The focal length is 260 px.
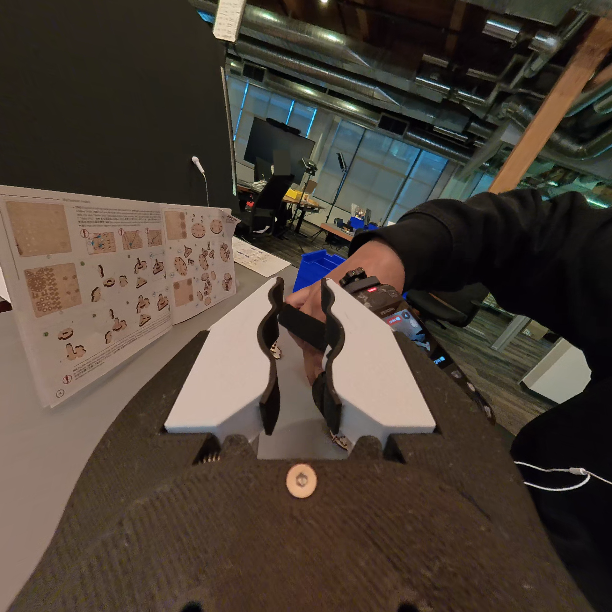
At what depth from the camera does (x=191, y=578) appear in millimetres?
39

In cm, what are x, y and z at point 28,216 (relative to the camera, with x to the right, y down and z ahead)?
(-19.8, -6.4, 18.3)

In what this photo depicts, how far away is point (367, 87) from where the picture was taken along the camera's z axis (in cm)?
429.0

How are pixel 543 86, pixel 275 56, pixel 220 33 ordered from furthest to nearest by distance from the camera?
1. pixel 275 56
2. pixel 543 86
3. pixel 220 33

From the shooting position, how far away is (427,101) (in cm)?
422.2

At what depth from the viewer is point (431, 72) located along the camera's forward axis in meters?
3.68

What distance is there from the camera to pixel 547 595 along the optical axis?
3.9cm

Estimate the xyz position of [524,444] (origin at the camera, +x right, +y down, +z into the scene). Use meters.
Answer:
(0.293, 0.185, 0.344)

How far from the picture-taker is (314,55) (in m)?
4.04

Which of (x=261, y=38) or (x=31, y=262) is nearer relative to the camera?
(x=31, y=262)

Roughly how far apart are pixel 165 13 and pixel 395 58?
15.825ft

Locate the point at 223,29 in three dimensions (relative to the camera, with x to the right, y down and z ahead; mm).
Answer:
(-580, -1947, 1806)

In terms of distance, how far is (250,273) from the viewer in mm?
671

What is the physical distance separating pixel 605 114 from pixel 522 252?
12.784ft

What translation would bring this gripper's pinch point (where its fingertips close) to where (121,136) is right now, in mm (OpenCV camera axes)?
(-214, -182, 144)

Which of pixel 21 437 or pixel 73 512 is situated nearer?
pixel 73 512

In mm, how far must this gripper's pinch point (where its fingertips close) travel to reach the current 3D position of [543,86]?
4604

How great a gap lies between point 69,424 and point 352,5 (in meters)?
4.88

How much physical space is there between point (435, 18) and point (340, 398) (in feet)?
15.31

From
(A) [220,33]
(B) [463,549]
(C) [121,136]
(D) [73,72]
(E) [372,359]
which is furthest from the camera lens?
(A) [220,33]

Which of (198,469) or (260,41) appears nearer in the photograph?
(198,469)

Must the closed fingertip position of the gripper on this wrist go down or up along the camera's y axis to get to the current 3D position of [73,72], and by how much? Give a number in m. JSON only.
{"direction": "up", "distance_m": 0.212}

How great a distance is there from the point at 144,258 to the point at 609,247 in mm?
528

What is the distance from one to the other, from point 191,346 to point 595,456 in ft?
1.29

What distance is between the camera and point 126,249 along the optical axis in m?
0.27

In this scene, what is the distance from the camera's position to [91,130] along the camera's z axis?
10.51 inches

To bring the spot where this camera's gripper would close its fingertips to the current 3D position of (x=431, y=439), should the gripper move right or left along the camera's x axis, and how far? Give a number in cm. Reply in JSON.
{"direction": "right", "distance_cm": 3.0}
